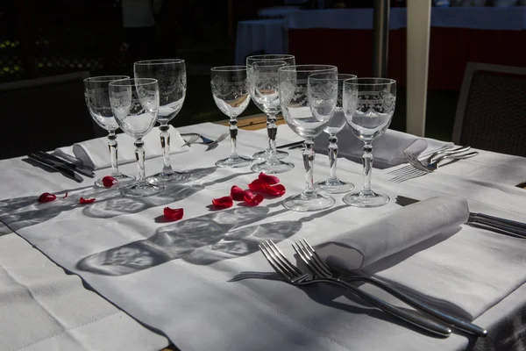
Question: Is the folded white napkin @ <395, 232> at less than 50 centimeters from the camera? Return a boolean.
Answer: False

Question: Where along the depth axis is the dinner knife @ <67, 164>, counting from the camera (cm)? No need to be exact.
Answer: About 128 centimeters

Question: For the log: distance between the folded white napkin @ <395, 232> and the wine glass @ <308, 121> (cm)? No need to be exact.
Answer: About 22 centimeters

Question: Does the wine glass @ <308, 121> lie beyond 200 centimeters of the camera? Return a boolean.
Answer: False

Question: Is the spot at pixel <182, 194> farther from the camera than the spot at pixel <80, 250>? Return a boolean.
Answer: True

Question: Camera-wise, the spot at pixel <332, 257> or the spot at pixel <244, 166>, which is closer?
Answer: The spot at pixel <332, 257>

